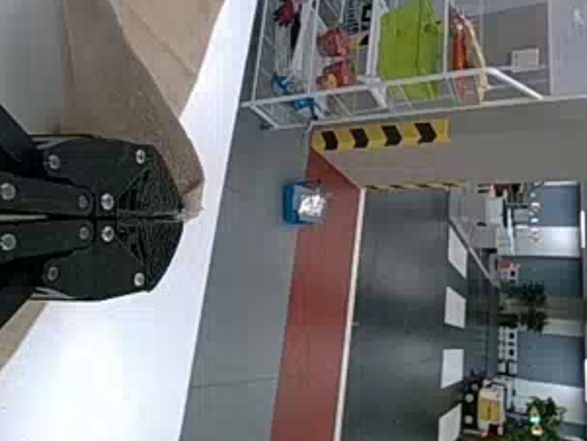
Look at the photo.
Depth estimate for point <307, 373>, please. In feet, please. Digits only.
8.2
Tell me: point <513, 59> or point <406, 205>, which is nearer the camera?
point <513, 59>
If I drew a straight line from point <480, 242> to point <513, 59>, how long would it be, in feet? Digits only.
21.1
